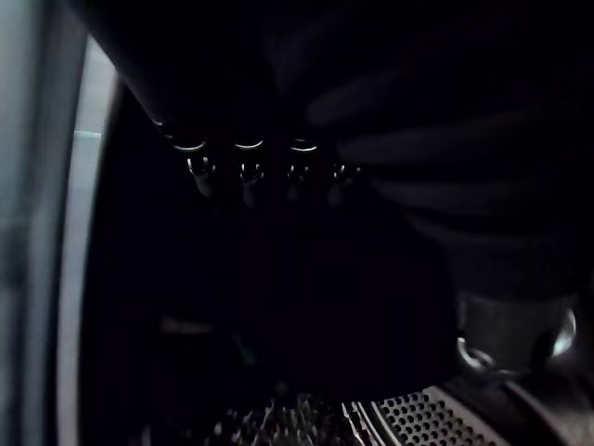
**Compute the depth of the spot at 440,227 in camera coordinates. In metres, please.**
0.094 metres

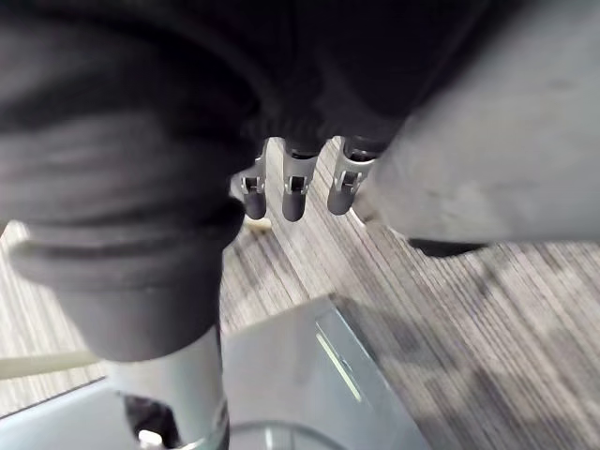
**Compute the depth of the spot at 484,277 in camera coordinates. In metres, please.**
0.406 metres

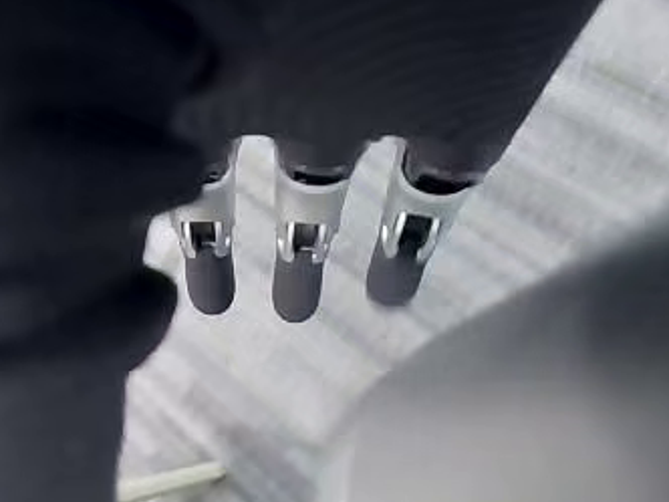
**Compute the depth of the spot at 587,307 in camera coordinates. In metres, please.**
0.101 metres

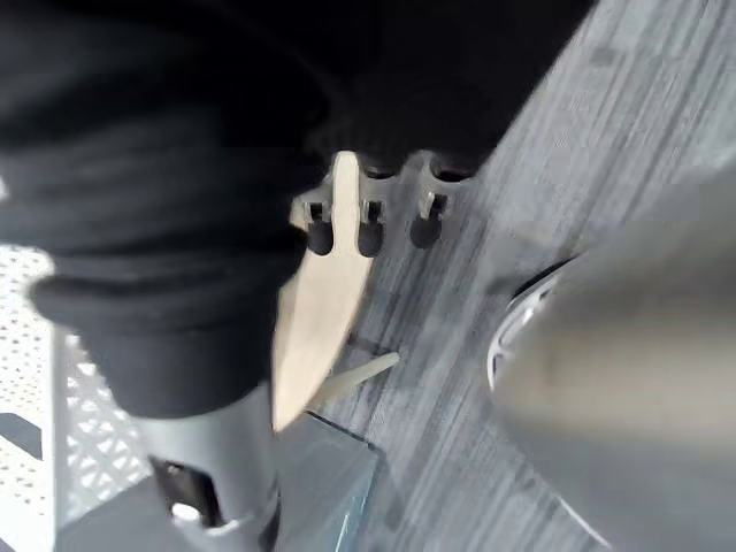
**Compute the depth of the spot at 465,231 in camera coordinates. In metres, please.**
0.608 metres

